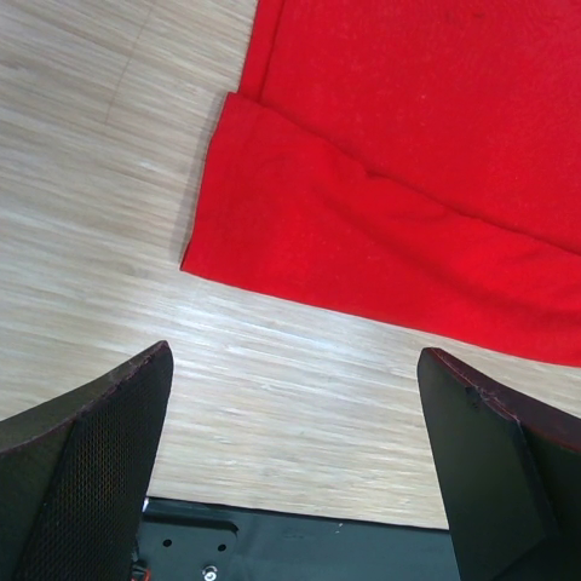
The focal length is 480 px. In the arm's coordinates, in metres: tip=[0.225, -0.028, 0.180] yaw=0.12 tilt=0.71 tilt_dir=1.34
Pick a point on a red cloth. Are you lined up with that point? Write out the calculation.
Red cloth: at (466, 170)
Spot straight below the gripper: (227, 268)
Error right in the image ≈ 0.172 m
Error up in the image ≈ 0.064 m
Image right, in the arm's axes = (cos(yaw), sin(yaw)) = (cos(0.12), sin(0.12)) = (0.993, 0.120)
Image up, in the arm's axes = (-sin(yaw), cos(yaw)) = (-0.120, 0.993)
Move = error right × image right + error up × image up = 0.172 × (0.993, 0.120) + 0.064 × (-0.120, 0.993) = (0.163, 0.084) m
New position = tip + move = (0.225, -0.028) + (0.163, 0.084) = (0.388, 0.056) m
Length of the move = √(0.163² + 0.084²) = 0.183 m
Lined up (within 0.02 m)? 0.183 ≥ 0.02, so no
